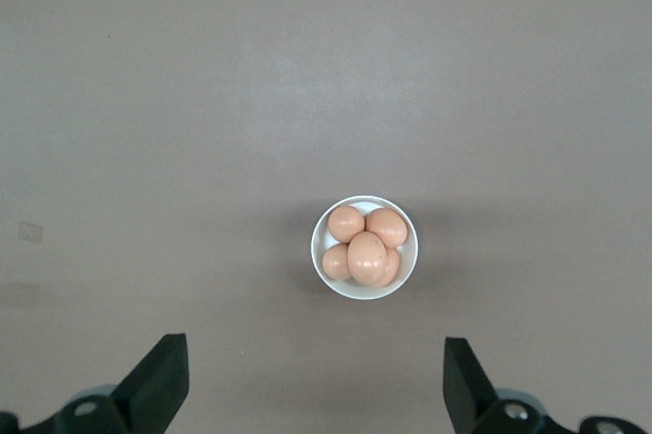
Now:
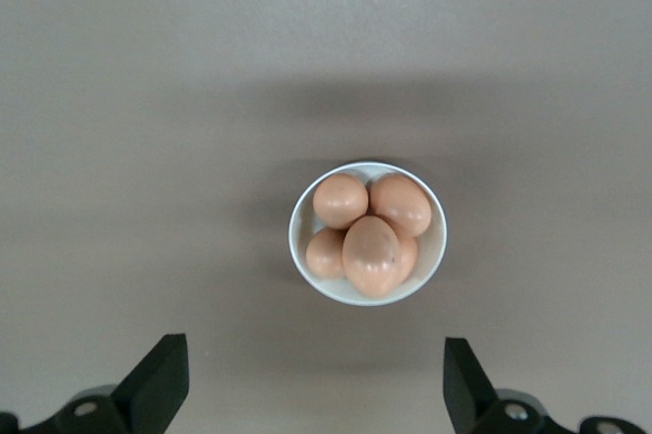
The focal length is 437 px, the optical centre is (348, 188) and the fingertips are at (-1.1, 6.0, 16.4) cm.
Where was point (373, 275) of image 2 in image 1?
[368, 269]
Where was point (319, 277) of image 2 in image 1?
[331, 277]
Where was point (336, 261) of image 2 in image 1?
[343, 263]
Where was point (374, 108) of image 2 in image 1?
[369, 165]
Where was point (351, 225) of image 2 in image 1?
[353, 237]
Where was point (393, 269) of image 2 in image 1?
[381, 266]
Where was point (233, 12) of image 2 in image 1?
[279, 106]
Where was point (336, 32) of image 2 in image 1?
[343, 117]
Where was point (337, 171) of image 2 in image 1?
[344, 202]
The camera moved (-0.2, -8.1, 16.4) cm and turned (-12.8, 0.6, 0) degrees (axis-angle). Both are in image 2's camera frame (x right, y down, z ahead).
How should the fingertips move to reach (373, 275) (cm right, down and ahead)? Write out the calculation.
Same point in image 1: (368, 269)
Lens distortion: small
Without the rotation = (368, 269) rotated by (12.8, -0.6, 0) degrees = (363, 170)
Shift in y = 170 - 275 = -105 px
Pixels from centre = 170 - 188 = -18 px
Depth = (focal length * move down - pixels from centre * move ahead) / shift = (437 * (-8.1) - (-18) * 16.4) / (-105) = (-3539.7 - (-295.2)) / (-105) = -3244.5 / (-105) = 30.9 cm
Right of the camera = (x - centre x) * depth / focal length = (373 - 348) * 30.9 / 437 = 1.8 cm
Down from the camera = (y - centre y) * depth / focal length = (275 - 188) * 30.9 / 437 = 6.2 cm
From the fingertips = (right, down, depth) - fingertips = (1.8, 6.2, 30.9) - (-1.1, 6.0, 16.4) = (2.9, 0.2, 14.5) cm
Between the fingers? no
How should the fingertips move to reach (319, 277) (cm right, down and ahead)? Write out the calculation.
Same point in image 1: (331, 277)
Lens distortion: small
Without the rotation = (331, 277) rotated by (12.8, -0.6, 0) degrees = (327, 178)
Shift in y = 178 - 277 = -99 px
Pixels from centre = 178 - 188 = -10 px
Depth = (focal length * move down - pixels from centre * move ahead) / shift = (437 * (-8.1) - (-10) * 16.4) / (-99) = (-3539.7 - (-164)) / (-99) = -3375.7 / (-99) = 34.1 cm
Right of the camera = (x - centre x) * depth / focal length = (319 - 348) * 34.1 / 437 = -2.3 cm
Down from the camera = (y - centre y) * depth / focal length = (277 - 188) * 34.1 / 437 = 6.9 cm
From the fingertips = (right, down, depth) - fingertips = (-2.3, 6.9, 34.1) - (-1.1, 6.0, 16.4) = (-1.2, 0.9, 17.7) cm
Between the fingers? no
